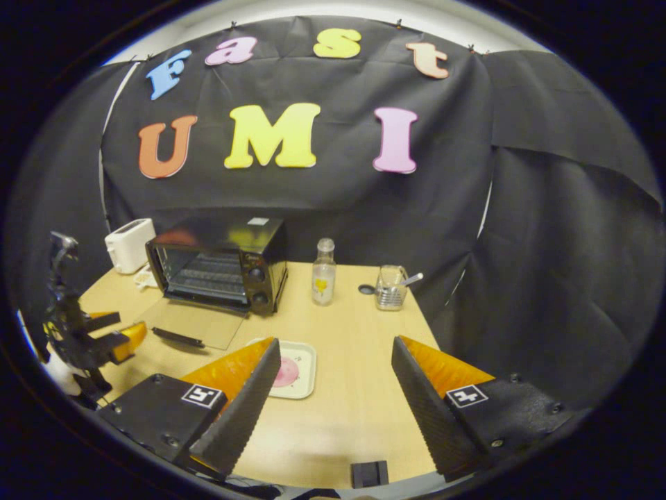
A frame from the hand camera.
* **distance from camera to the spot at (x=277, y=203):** 0.708 m.
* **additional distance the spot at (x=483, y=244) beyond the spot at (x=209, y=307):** 0.224 m.
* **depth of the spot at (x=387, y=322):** 0.498 m.
